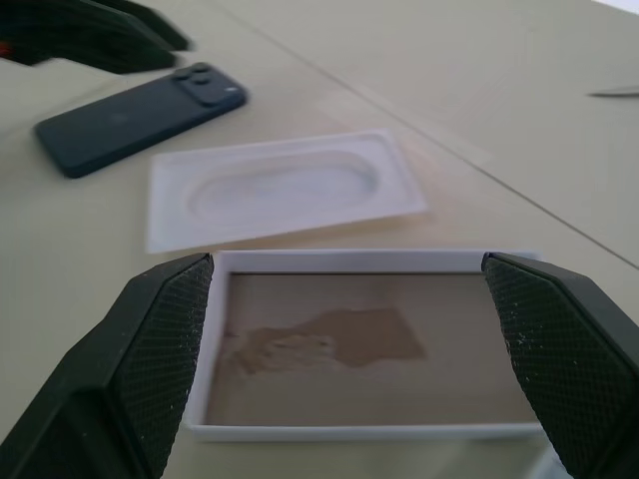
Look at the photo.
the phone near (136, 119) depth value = 31.5 cm
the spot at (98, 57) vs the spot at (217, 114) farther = the spot at (217, 114)
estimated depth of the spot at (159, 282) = 7.3 cm
